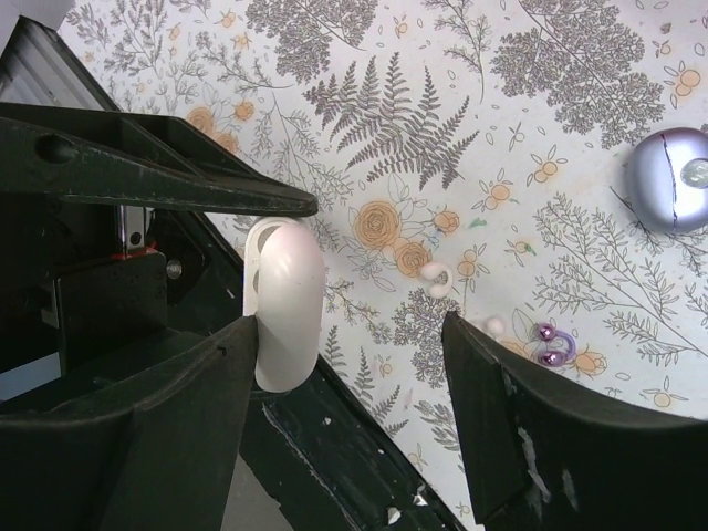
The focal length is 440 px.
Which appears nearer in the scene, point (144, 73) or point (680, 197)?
point (680, 197)

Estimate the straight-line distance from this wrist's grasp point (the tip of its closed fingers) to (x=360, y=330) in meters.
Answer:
0.215

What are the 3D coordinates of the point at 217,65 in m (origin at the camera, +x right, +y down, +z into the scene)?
(-0.134, -0.200, 0.422)

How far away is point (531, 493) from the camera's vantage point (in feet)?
0.252

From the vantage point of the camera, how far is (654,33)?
28.1cm

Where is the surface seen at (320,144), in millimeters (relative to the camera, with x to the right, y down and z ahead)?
(-30, -109, 377)

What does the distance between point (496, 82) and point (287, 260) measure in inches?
9.95

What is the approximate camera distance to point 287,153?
390 mm

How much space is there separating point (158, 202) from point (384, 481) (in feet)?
1.005

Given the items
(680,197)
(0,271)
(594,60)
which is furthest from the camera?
(594,60)

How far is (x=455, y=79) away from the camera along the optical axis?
332 mm

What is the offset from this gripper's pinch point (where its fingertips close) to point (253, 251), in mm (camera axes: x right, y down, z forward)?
(-34, -26, 6)

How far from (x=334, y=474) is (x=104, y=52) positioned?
0.511 m

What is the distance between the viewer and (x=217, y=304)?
1.396ft

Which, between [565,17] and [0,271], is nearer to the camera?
[0,271]

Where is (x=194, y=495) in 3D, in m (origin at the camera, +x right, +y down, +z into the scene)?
(-0.034, 0.048, 0.091)

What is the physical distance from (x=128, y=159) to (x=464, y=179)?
0.828 ft

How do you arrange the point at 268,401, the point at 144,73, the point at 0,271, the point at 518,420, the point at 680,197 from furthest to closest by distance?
the point at 144,73
the point at 268,401
the point at 680,197
the point at 0,271
the point at 518,420

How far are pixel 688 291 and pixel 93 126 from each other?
33.4 cm

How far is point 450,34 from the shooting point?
333 mm

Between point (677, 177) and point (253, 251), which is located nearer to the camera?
point (253, 251)

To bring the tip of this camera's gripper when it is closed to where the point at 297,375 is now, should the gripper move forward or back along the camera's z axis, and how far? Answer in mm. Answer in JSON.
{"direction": "forward", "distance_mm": 18}

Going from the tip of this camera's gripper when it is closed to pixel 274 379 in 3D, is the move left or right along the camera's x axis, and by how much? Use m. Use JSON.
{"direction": "left", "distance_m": 0.029}

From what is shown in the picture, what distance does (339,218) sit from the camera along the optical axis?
370 mm

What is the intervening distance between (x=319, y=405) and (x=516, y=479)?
1.025ft

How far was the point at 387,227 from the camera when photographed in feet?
1.158

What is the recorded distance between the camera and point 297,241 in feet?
0.501
